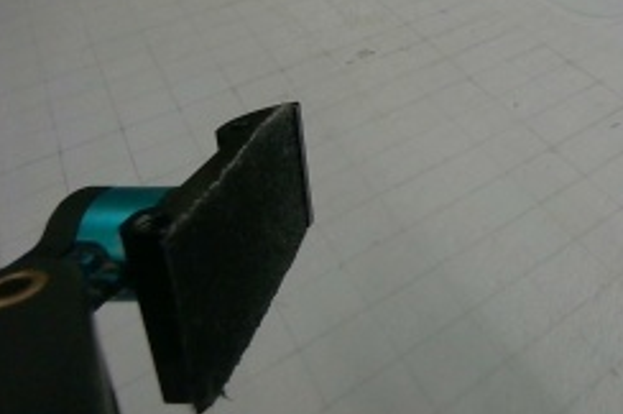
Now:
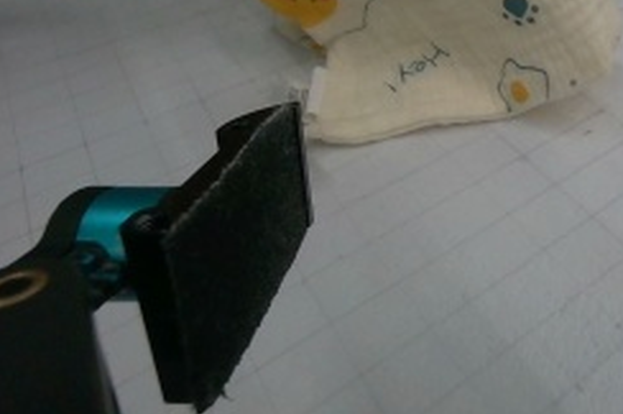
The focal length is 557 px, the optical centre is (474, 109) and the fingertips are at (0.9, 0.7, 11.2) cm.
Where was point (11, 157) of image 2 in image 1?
[50, 140]
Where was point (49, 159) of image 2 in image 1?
[88, 143]
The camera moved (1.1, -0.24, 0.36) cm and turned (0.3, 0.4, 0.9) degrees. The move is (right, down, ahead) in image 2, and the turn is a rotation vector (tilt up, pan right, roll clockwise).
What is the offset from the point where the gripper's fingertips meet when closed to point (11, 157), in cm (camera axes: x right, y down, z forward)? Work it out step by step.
In image 1: (50, 140)
Lens distortion: small
With the camera's turn undone = (50, 140) rotated by (-0.3, -0.4, -0.9) degrees = (44, 150)
Parallax in x = 44 - 11 = 33 px
Pixels from centre = 44 - 474 = -430 px
Depth = (focal length · move right - pixels from centre · move ahead) / parallax = (557 · 1.1 - (-430) · 0.36) / 33 = (612.7 - (-154.8)) / 33 = 767.5 / 33 = 23.3 cm
Right of the camera ≈ -19.6 cm
Down from the camera ≈ 2.0 cm
From the fingertips = (right, down, depth) - fingertips = (-19.6, 2.0, 23.3) - (0.9, 0.7, 11.2) = (-20.5, 1.3, 12.1) cm
If I closed now, would that point be between the fingertips? no
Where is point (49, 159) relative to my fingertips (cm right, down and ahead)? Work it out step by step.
In image 1: (88, 143)
Lens distortion: small
With the camera's turn undone = (88, 143) rotated by (-0.3, -0.4, -0.9) degrees = (83, 152)
Parallax in x = 83 - 49 = 34 px
Pixels from centre = 83 - 474 = -391 px
Depth = (focal length · move right - pixels from centre · move ahead) / parallax = (557 · 1.1 - (-391) · 0.36) / 34 = (612.7 - (-140.76)) / 34 = 753.46 / 34 = 22.2 cm
Right of the camera ≈ -17.1 cm
Down from the camera ≈ 2.0 cm
From the fingertips = (right, down, depth) - fingertips = (-17.1, 2.0, 22.2) - (0.9, 0.7, 11.2) = (-18.0, 1.3, 11.0) cm
If I closed now, would that point be between the fingertips? no
